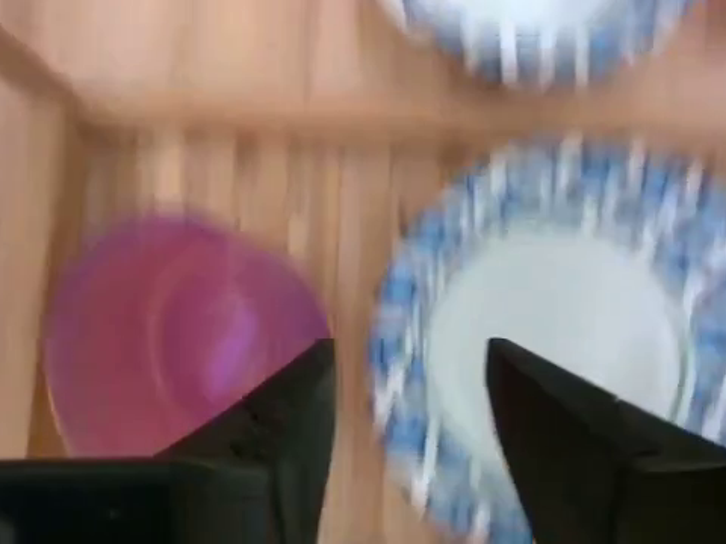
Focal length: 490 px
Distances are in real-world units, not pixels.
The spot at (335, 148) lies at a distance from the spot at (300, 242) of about 2.1 in.
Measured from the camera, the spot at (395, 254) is 9.9 in away.
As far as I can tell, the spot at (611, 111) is 9.8 in from the camera.
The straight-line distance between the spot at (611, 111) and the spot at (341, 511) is 9.6 in.
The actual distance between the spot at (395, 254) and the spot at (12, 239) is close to 7.8 in.
